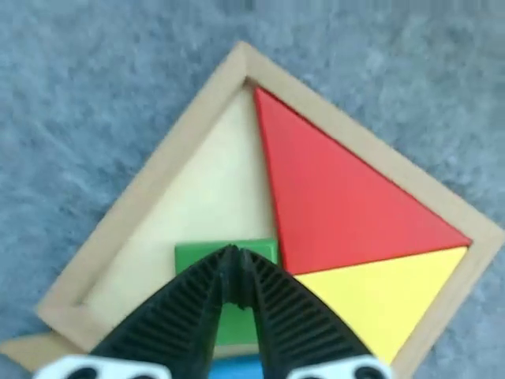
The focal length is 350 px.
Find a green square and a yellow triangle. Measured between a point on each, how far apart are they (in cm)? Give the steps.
Green square: at (237, 328), depth ≈ 12.4 cm
Yellow triangle: at (383, 298), depth ≈ 12.9 cm
Offset in the image plane ≈ 5.3 cm
Depth offset = 12.9 − 12.4 = 0.5 cm
Straight-line distance = √(offset in the image plane² + depth offset²) = √(5.3² + 0.5²) = 5.3 cm
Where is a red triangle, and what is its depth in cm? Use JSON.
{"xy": [342, 216], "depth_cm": 12.9}
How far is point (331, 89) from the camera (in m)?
0.140
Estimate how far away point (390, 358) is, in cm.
12.8
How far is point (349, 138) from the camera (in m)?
0.130
